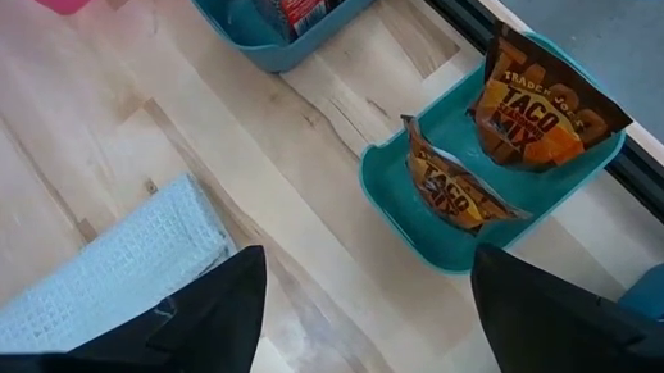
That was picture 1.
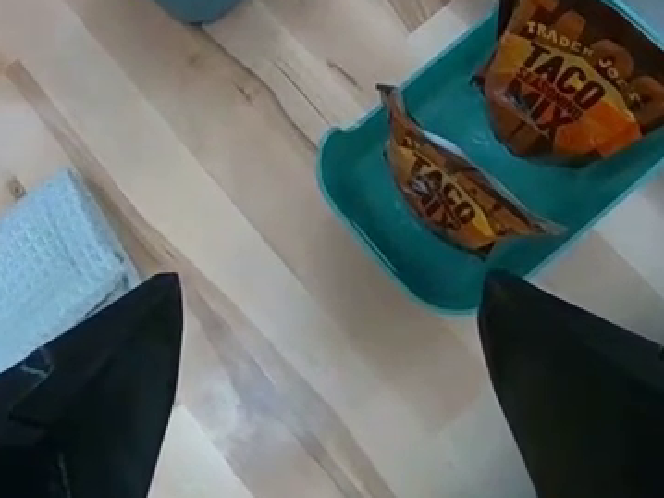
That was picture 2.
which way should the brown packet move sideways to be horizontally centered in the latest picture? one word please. left
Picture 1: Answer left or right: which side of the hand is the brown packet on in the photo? right
